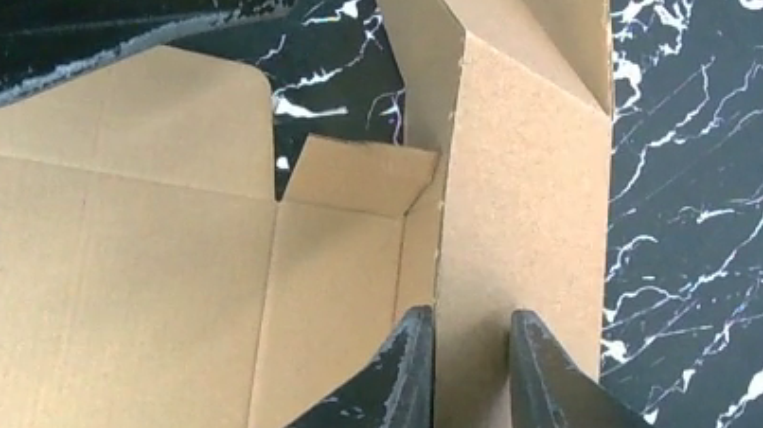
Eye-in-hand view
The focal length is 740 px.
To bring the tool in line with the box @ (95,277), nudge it left.
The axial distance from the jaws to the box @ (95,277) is 9.5 centimeters.
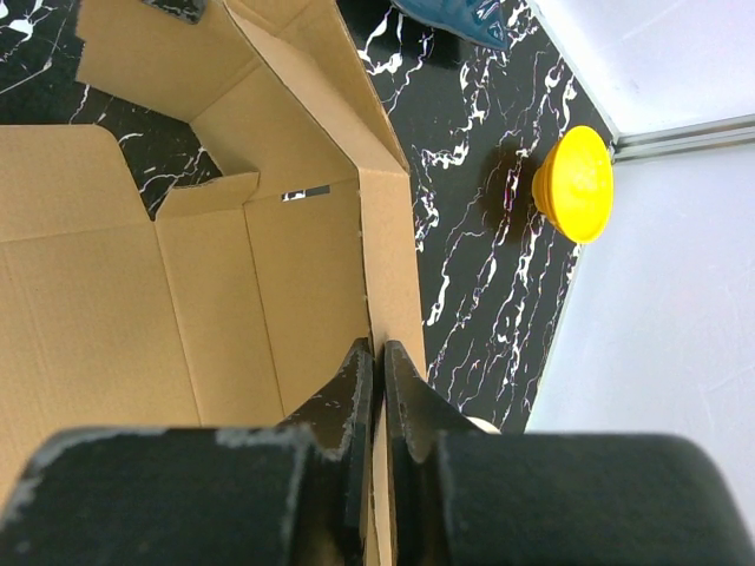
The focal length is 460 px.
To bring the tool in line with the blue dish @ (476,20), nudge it right.
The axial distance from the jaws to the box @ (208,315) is 10.0 centimeters.
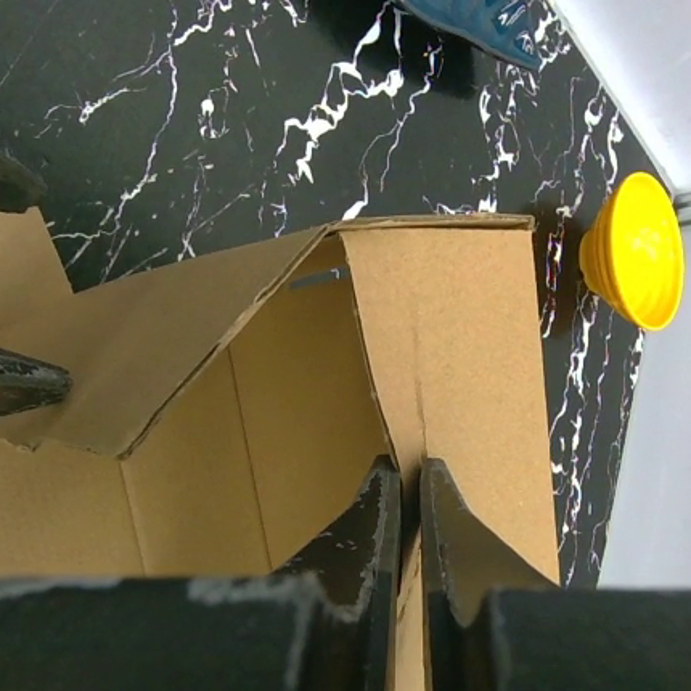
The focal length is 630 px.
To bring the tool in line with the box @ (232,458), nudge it left.
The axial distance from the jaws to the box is 8.7 centimeters.
